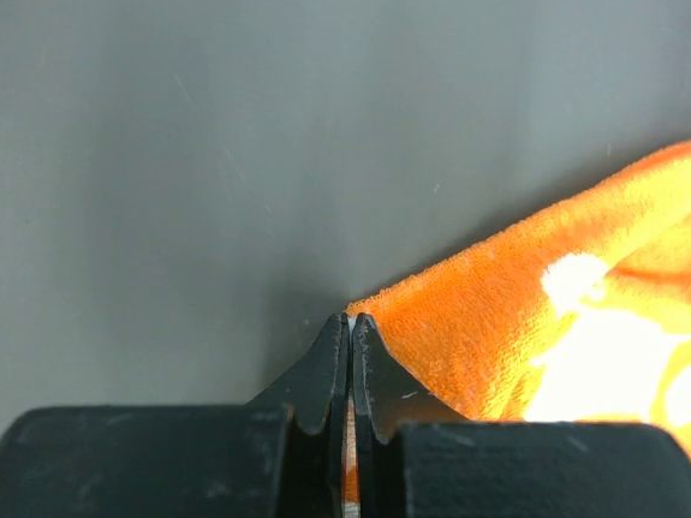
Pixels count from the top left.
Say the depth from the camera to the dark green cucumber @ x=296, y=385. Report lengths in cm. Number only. not visible
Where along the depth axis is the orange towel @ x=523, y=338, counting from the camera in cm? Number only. 15.4
